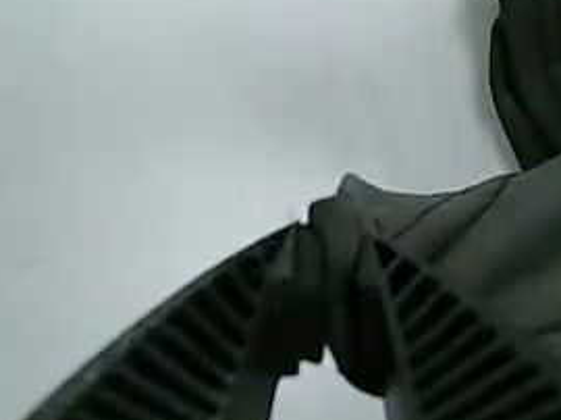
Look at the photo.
<question>Depth estimate for point (11,333), please.</question>
<answer>About 37.3 centimetres</answer>
<question>What distance separates point (262,146) from the camera?</question>
<answer>About 33.9 centimetres</answer>
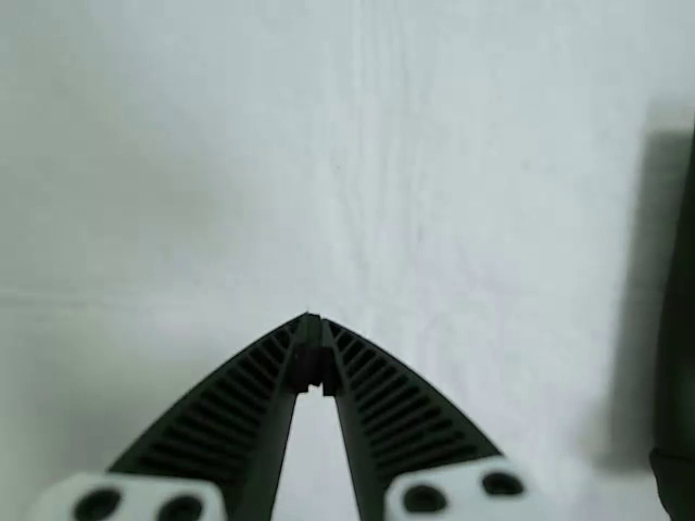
<question>Depth estimate for point (520,246), please.</question>
<answer>About 17.9 centimetres</answer>
<question>What distance separates point (17,340) from the camera?</question>
<answer>About 20.9 centimetres</answer>
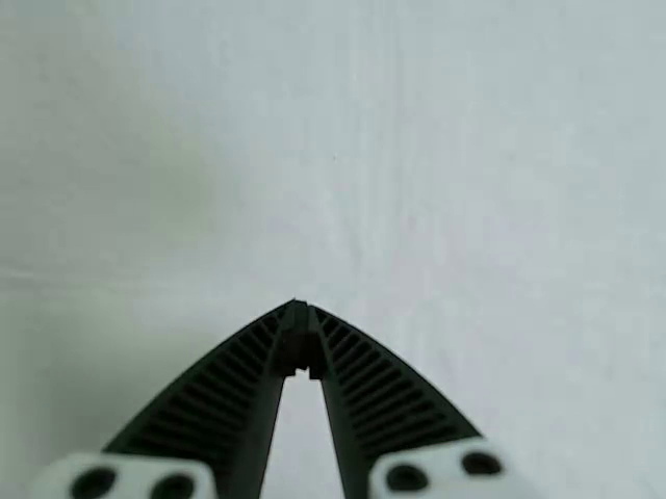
<question>Depth estimate for point (255,148), please.</question>
<answer>About 18.4 centimetres</answer>
<question>What distance separates point (474,155) from the camera?</question>
<answer>About 17.5 centimetres</answer>
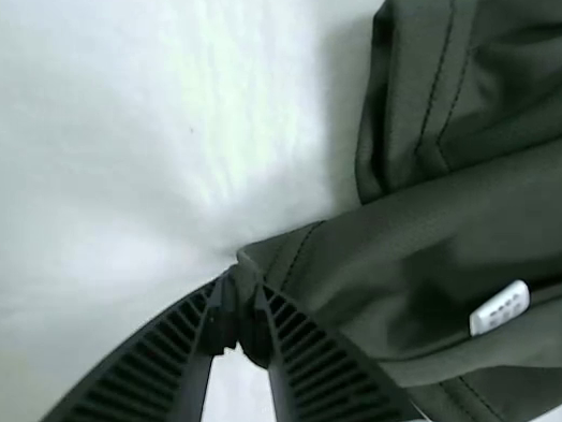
<question>Depth estimate for point (262,370), please.</question>
<answer>About 17.2 centimetres</answer>
<question>What distance separates point (429,268) from the camera?</question>
<answer>About 14.6 centimetres</answer>
